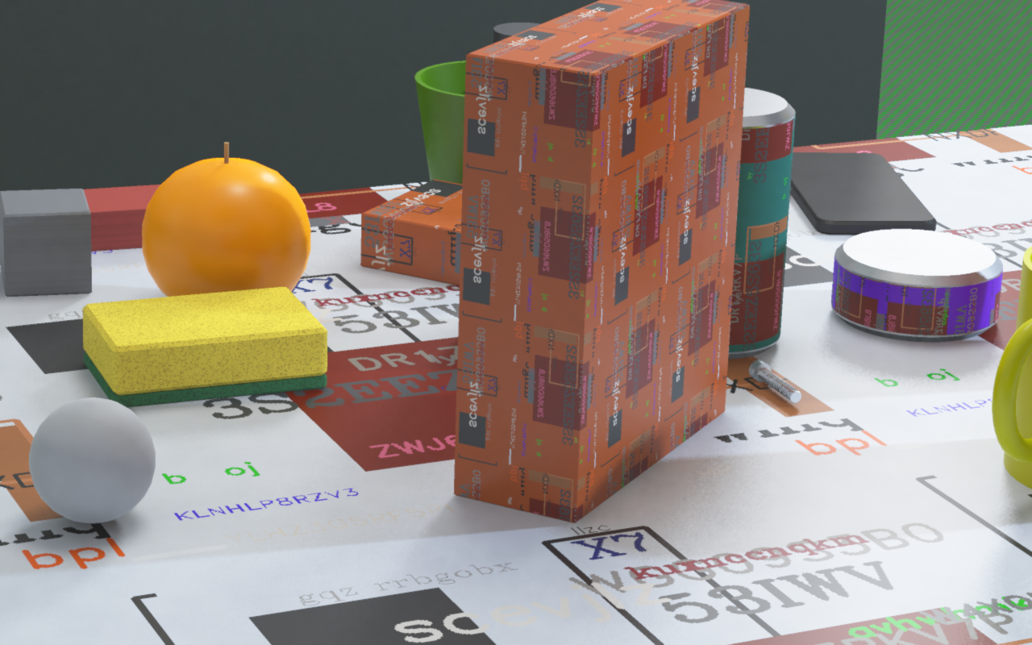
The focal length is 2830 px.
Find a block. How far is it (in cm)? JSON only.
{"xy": [45, 243], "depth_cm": 142.4}
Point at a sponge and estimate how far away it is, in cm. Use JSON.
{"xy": [204, 347], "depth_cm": 129.2}
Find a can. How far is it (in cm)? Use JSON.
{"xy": [917, 285], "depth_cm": 139.8}
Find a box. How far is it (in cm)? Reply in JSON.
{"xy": [596, 248], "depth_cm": 114.6}
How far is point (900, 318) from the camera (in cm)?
140.5
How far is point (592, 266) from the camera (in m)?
1.15
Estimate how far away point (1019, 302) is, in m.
1.23
